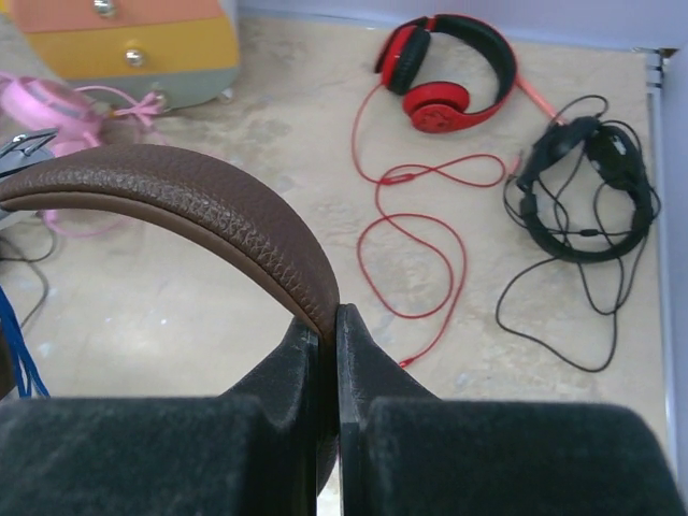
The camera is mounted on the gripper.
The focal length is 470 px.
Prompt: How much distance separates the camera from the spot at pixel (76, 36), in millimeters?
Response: Estimated at 493 millimeters.

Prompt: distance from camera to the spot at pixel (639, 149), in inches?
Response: That's 23.0 inches.

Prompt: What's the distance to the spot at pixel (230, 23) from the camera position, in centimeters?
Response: It's about 50.8 centimeters away.

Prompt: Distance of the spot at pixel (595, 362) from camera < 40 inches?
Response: Yes

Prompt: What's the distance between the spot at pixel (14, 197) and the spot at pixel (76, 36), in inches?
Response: They're about 19.4 inches apart.

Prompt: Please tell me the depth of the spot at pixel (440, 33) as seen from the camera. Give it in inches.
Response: 27.5 inches or so.

